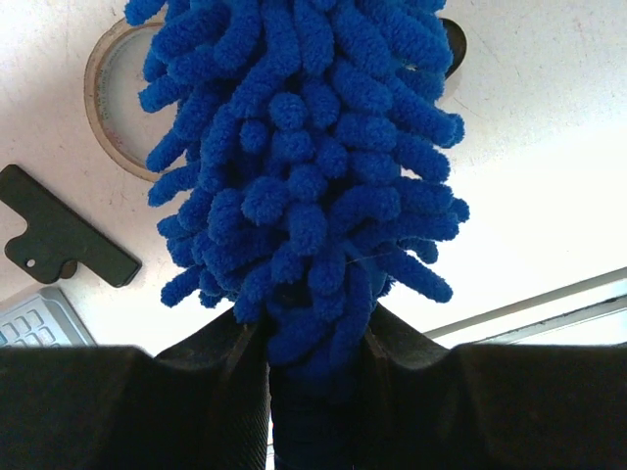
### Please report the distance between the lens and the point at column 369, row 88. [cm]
Depth: 9.1 centimeters.

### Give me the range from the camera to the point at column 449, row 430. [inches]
Roughly 1.7 inches from the viewpoint.

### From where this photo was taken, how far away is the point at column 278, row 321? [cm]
I'd estimate 10.3 centimeters.

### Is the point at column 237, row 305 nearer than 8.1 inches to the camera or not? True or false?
true

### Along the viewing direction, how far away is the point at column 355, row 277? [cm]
I'd estimate 9.8 centimeters.

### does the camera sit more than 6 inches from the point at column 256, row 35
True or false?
false

